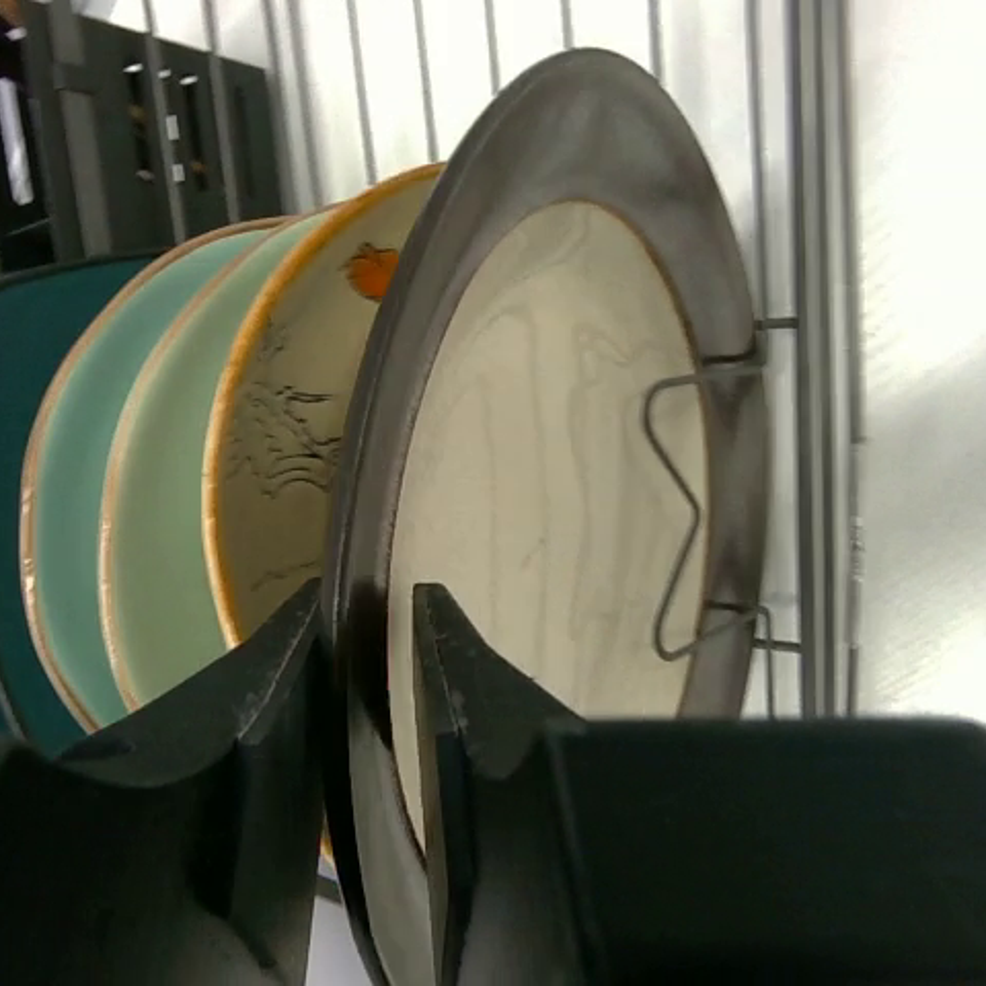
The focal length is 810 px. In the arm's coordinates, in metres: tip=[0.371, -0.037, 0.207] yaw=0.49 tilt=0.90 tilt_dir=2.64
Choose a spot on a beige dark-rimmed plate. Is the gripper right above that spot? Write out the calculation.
Beige dark-rimmed plate: pixel (559, 475)
Where the gripper would land: (678, 482)
Error right in the image ≈ 0.008 m (measured in the arm's xy plane; from this camera angle, the point appears left of the landing spot)
Error up in the image ≈ 0.016 m
Image right, in the arm's axes = (cos(yaw), sin(yaw)) = (cos(0.49), sin(0.49)) = (0.882, 0.471)
Image up, in the arm's axes = (-sin(yaw), cos(yaw)) = (-0.471, 0.882)
Move = error right × image right + error up × image up = 0.008 × (0.882, 0.471) + 0.016 × (-0.471, 0.882) = (0.000, 0.018) m
Goal = tip + move = (0.371, -0.037) + (0.000, 0.018) = (0.371, -0.019) m
Length of the move = √(0.000² + 0.018²) = 0.018 m
Lined up (within 0.02 m)? 0.018 < 0.02, so yes
